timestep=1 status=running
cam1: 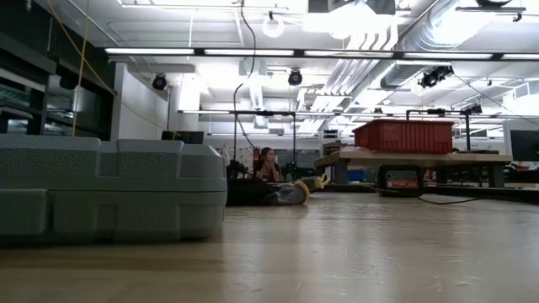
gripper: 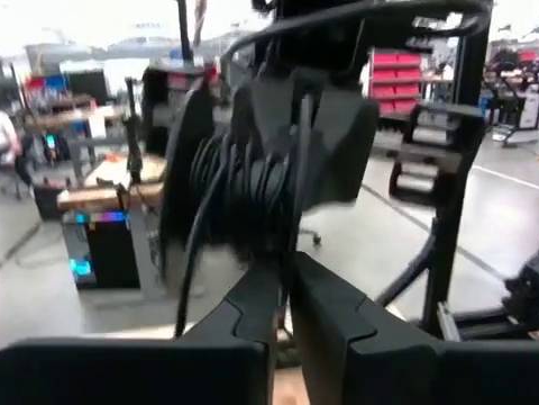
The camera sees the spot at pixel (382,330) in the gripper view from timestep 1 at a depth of 6.1 cm.
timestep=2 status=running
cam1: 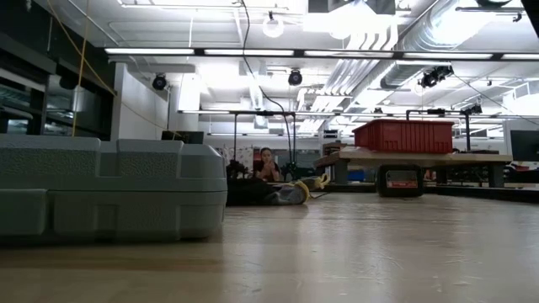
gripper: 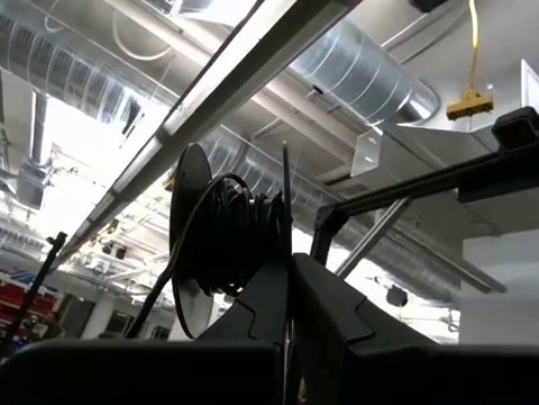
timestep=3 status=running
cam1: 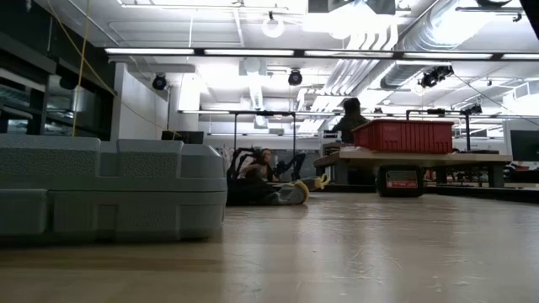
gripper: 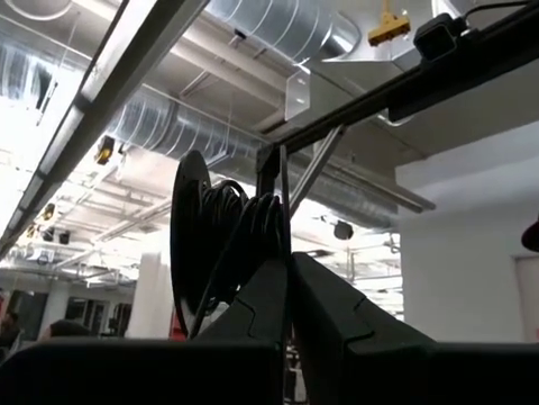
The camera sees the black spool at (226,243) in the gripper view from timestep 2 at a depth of 12.0 cm.
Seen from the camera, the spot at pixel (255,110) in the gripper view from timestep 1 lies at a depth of 17.5 cm.
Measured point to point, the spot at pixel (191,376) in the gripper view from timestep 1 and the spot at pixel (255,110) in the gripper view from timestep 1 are 15.3 cm apart.
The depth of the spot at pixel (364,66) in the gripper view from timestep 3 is 179.1 cm.
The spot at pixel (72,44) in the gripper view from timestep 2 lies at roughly 225.5 cm from the camera.
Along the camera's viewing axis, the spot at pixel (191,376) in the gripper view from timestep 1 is 3.5 cm out.
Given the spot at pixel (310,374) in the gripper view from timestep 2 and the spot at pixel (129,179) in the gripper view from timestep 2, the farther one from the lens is the spot at pixel (129,179) in the gripper view from timestep 2.
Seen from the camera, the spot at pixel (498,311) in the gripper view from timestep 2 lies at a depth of 335.9 cm.
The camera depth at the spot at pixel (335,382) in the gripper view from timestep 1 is 6.7 cm.
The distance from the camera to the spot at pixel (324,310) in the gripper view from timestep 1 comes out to 7.2 cm.
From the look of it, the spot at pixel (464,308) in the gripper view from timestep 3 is 332.4 cm from the camera.
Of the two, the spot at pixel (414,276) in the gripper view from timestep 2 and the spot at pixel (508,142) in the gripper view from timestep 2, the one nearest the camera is the spot at pixel (508,142) in the gripper view from timestep 2.
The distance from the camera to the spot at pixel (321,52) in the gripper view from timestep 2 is 146.7 cm.
